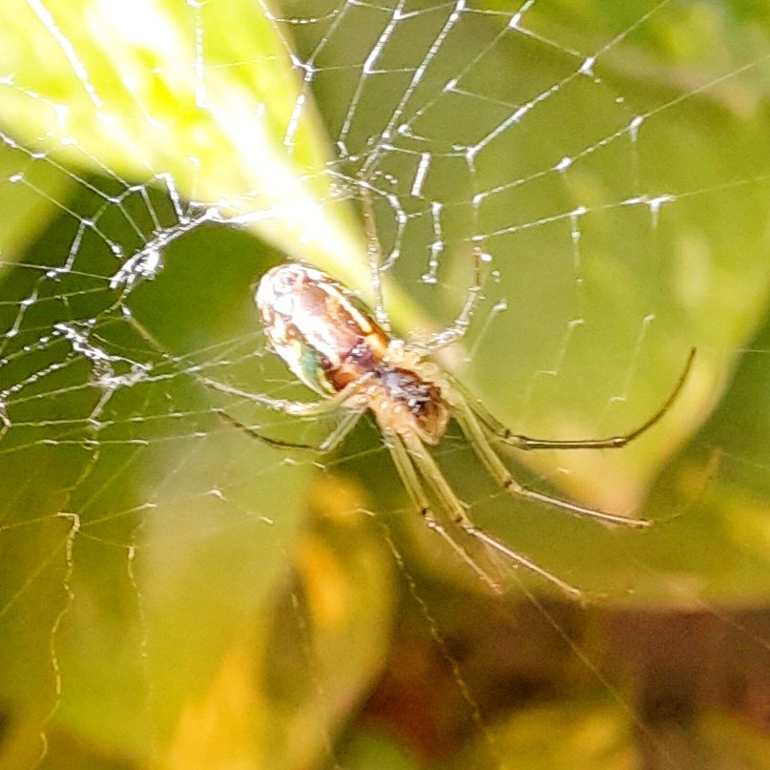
The depth at the spider at x=401, y=400 is 40 mm.
